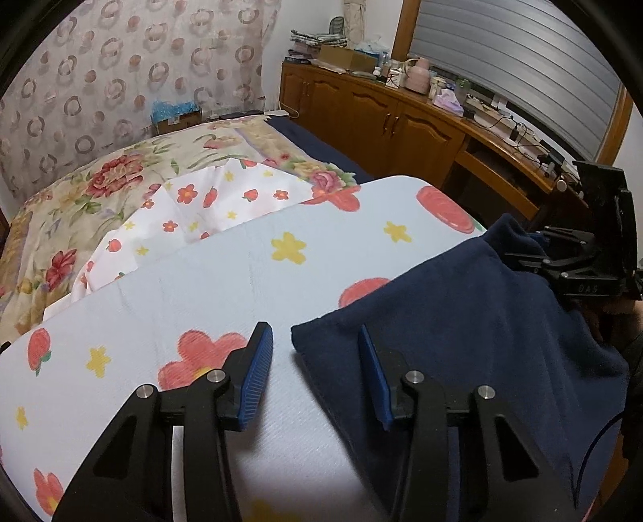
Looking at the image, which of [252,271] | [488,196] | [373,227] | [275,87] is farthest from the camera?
[275,87]

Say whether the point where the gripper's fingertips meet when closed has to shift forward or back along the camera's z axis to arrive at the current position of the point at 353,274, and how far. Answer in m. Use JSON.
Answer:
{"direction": "forward", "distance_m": 0.026}

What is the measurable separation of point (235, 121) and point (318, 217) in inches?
43.37

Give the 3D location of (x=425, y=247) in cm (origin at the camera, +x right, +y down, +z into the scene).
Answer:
(8.6, -1.8, 18.0)

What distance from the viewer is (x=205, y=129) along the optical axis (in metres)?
0.889

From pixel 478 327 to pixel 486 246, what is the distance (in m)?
0.075

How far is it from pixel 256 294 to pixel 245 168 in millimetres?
490

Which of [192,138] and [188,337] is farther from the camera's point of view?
[192,138]

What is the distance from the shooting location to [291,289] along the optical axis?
14.4cm

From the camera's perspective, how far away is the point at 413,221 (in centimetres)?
20.0

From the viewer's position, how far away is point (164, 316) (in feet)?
0.397

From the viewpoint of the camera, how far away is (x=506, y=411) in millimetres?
52

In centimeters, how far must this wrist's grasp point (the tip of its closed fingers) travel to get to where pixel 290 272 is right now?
4.3

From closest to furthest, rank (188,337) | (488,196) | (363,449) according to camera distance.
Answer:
(363,449), (188,337), (488,196)

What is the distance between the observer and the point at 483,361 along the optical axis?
113 mm

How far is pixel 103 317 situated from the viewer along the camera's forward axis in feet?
0.362

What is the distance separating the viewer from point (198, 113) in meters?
1.178

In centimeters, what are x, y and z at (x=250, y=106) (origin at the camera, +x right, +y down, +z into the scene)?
(-48.4, -122.5, 151.4)

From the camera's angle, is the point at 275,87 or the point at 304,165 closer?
the point at 304,165

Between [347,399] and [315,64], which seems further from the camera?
[315,64]

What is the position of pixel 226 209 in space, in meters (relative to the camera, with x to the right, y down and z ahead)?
(-0.179, -0.121, 0.466)

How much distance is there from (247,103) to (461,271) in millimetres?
1918

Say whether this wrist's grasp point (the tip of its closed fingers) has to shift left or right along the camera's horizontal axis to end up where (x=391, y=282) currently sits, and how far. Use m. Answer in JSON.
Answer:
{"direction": "right", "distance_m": 0.046}

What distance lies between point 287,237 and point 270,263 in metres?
0.025

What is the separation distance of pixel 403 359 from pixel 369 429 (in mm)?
39

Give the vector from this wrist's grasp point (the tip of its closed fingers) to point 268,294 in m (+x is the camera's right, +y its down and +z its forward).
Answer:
(-0.027, -0.021, 0.009)

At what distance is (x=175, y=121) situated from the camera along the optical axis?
1115mm
